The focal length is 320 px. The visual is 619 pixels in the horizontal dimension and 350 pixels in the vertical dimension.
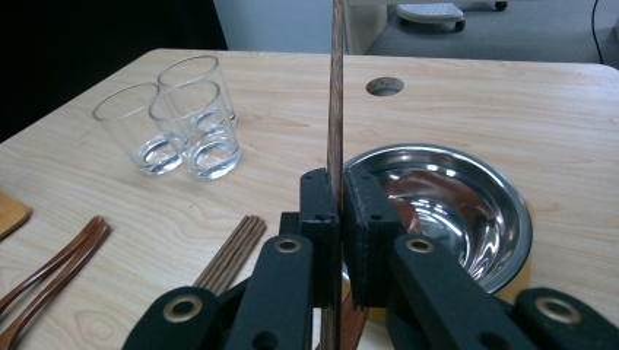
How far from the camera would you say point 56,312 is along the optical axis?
0.868ft

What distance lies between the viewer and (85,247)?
0.996 ft

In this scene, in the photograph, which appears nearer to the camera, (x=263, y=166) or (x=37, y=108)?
(x=263, y=166)

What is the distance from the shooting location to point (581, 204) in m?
0.247

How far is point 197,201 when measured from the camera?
328mm

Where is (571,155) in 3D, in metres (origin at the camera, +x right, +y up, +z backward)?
(0.236, 0.018, -0.282)

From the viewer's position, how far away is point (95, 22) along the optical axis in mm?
1283

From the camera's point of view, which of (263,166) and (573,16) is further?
(573,16)

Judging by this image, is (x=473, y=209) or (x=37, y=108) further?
(x=37, y=108)

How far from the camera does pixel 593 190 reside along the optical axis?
0.254 meters

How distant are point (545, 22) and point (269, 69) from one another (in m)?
1.779

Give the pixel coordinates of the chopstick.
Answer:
(336, 94)

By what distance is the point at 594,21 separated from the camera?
4.998 ft

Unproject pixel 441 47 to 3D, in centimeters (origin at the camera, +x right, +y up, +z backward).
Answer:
(68.6, 65.9, -162.6)

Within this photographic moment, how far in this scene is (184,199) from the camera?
0.335 meters

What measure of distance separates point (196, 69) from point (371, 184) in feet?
1.163

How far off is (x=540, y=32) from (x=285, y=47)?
1282 mm
